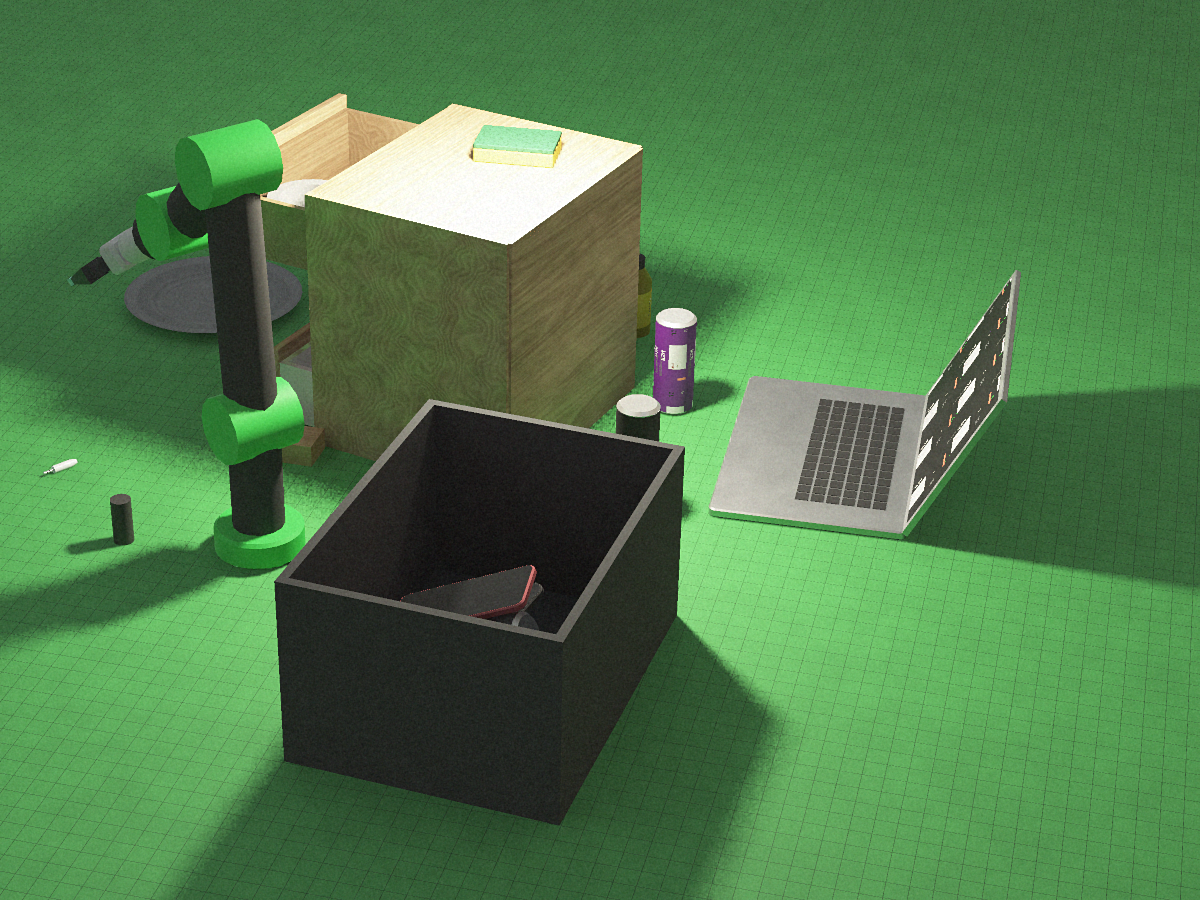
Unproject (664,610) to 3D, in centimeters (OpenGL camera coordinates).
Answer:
(7.1, -17.8, -258.4)

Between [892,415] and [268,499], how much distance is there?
84.6 centimetres

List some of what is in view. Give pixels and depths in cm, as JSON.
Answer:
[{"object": "sponge", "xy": [517, 146], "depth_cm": 287.9}, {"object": "can", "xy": [674, 360], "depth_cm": 300.9}]

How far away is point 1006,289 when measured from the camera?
9.739 ft

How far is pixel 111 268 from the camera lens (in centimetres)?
282.9

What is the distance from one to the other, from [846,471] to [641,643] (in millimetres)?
515

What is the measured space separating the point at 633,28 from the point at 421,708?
2.300 meters

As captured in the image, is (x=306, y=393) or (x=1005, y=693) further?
(x=306, y=393)

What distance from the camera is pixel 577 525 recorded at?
262.1 cm

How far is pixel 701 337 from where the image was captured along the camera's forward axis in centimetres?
325.0

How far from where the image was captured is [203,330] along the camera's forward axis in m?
3.202

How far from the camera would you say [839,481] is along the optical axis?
113.83 inches

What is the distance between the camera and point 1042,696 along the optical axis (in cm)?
252.6

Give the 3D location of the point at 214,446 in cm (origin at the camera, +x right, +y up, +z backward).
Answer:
(-44.0, 0.4, -266.4)

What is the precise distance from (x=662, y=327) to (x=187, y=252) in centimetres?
62.7

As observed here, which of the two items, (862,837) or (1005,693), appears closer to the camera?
(862,837)

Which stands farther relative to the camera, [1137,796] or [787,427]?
[787,427]

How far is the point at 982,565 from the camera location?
2.753 metres
